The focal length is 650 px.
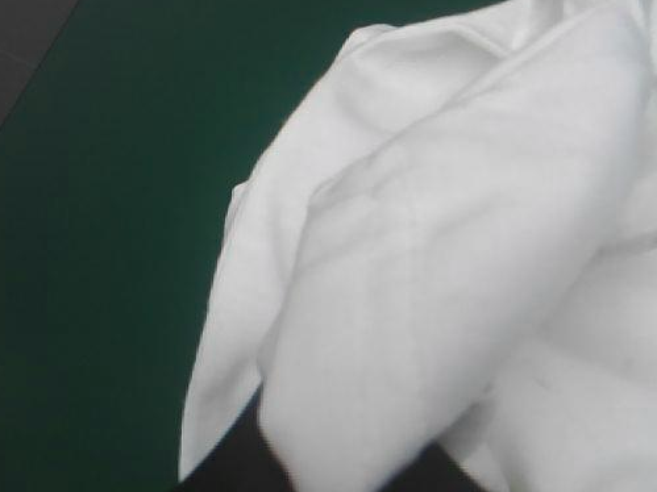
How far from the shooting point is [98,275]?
1.211 ft

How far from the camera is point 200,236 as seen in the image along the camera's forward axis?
322 millimetres

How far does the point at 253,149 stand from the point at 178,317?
0.089 m

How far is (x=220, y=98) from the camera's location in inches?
13.63

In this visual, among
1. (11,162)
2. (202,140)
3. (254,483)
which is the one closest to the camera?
(254,483)

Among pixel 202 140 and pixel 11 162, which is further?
pixel 11 162

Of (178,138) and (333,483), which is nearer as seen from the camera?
(333,483)

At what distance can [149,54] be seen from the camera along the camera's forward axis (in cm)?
40.7

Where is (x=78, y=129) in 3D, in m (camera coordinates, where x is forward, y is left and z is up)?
(0.438, 0.169, 0.079)

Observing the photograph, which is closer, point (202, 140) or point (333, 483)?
point (333, 483)

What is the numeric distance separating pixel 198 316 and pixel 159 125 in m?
0.129

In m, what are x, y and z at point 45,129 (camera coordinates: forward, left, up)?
(0.467, 0.204, 0.084)

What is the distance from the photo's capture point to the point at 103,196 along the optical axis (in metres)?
0.390

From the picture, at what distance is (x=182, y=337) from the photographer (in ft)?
1.013

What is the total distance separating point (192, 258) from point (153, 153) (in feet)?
0.279

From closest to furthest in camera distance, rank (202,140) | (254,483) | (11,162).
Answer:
(254,483) < (202,140) < (11,162)

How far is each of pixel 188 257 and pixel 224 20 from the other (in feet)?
0.461

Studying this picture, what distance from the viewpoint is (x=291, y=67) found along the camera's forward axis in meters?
0.315

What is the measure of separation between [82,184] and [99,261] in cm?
6.6

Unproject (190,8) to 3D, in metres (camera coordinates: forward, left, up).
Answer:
(0.392, 0.084, 0.144)

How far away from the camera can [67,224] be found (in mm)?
408

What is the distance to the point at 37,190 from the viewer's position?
446 mm

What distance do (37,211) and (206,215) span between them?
17.7cm
